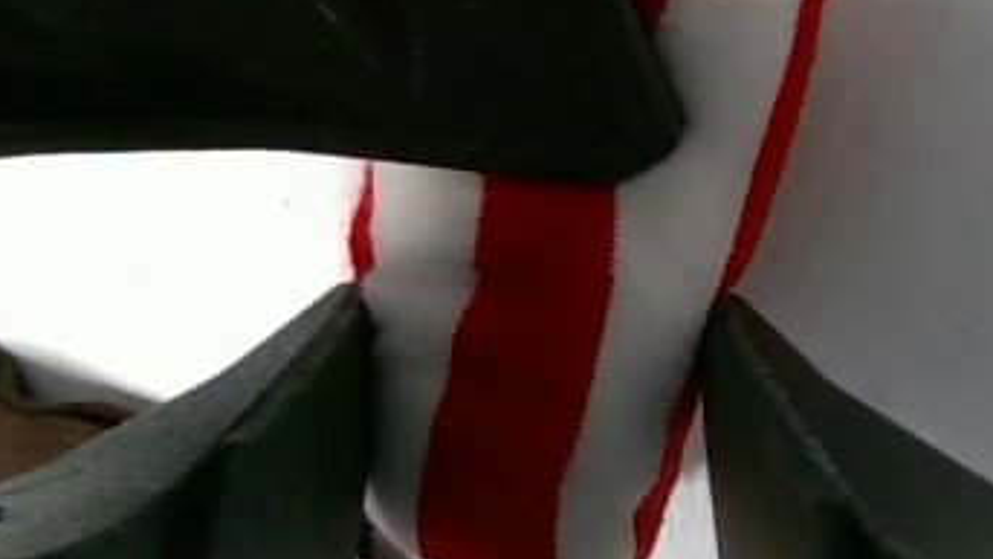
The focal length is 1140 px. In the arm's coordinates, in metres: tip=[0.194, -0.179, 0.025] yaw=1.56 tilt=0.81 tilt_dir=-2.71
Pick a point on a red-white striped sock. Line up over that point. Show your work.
Red-white striped sock: at (534, 346)
Spot straight below the gripper: (541, 313)
Offset right in the image ≈ 0.008 m
Offset up in the image ≈ 0.001 m
Image right, in the arm's axes = (cos(yaw), sin(yaw)) = (cos(1.56), sin(1.56)) = (0.011, 1.000)
Image up, in the arm's axes = (-sin(yaw), cos(yaw)) = (-1.000, 0.011)
Move = offset right * image right + offset up * image up = 0.008 * (0.011, 1.000) + 0.001 * (-1.000, 0.011) = (-0.001, 0.008) m
Target = tip + move = (0.194, -0.179) + (-0.001, 0.008) = (0.193, -0.171) m
Distance to move = sqrt((-0.001)^2 + 0.008^2) = 0.008 m
Lined up before the move (within 0.02 m)? 0.008 < 0.02, so yes
